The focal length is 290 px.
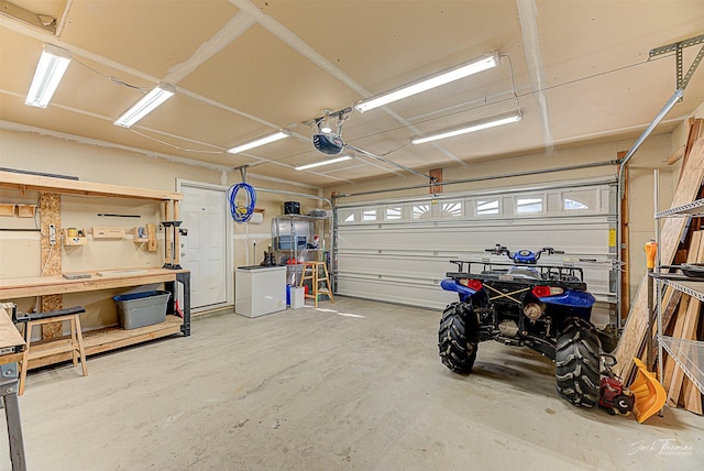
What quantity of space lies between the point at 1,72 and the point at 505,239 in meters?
6.14

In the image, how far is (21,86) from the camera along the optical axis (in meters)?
2.51

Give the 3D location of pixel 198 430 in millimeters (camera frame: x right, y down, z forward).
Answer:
(-1087, 1384, 2055)

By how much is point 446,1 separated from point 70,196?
185 inches

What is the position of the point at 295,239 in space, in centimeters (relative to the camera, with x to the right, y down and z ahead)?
(-120, 8, 616)

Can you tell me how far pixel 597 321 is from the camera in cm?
421

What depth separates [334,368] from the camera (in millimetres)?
3066

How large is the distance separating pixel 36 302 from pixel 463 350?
15.8 feet

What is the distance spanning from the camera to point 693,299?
7.59ft

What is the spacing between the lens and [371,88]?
8.45ft

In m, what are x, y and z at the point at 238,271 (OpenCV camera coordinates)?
(-2.11, 0.66, 5.38)

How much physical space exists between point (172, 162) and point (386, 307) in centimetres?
466

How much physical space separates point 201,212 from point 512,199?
5.37 metres

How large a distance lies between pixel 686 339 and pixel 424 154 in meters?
3.54

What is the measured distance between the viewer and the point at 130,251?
4.26 m

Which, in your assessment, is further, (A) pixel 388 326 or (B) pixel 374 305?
(B) pixel 374 305

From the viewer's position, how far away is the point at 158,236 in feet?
14.9

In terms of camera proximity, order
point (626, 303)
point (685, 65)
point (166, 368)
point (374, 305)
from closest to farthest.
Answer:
point (685, 65) < point (166, 368) < point (626, 303) < point (374, 305)

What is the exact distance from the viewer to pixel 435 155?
477 cm

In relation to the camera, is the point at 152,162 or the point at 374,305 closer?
the point at 152,162

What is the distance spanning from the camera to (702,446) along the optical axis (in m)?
1.87

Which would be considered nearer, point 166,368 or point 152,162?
point 166,368

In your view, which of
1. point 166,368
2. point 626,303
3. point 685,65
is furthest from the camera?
point 626,303
